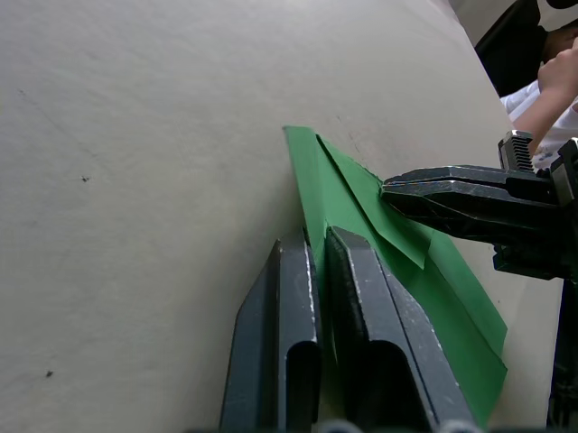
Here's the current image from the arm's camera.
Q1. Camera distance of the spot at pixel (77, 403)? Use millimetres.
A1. Approximately 63 mm.

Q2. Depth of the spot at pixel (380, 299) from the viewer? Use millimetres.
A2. About 66 mm from the camera.

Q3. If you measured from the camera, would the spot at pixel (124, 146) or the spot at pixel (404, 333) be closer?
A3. The spot at pixel (404, 333) is in front.

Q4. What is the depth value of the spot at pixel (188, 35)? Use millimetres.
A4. I'd say 118 mm.

